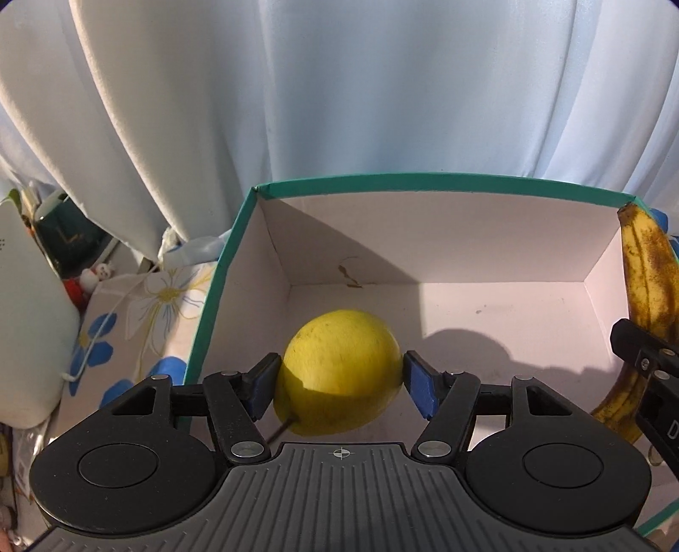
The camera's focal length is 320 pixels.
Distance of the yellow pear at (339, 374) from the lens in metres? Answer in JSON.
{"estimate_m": 0.114}
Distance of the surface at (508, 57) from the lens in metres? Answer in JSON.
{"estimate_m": 0.220}
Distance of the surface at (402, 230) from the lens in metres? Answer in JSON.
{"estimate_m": 0.213}
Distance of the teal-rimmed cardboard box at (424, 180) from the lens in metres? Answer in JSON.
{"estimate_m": 0.180}
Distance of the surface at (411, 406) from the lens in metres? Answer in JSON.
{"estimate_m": 0.201}
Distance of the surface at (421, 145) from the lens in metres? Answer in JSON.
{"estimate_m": 0.314}
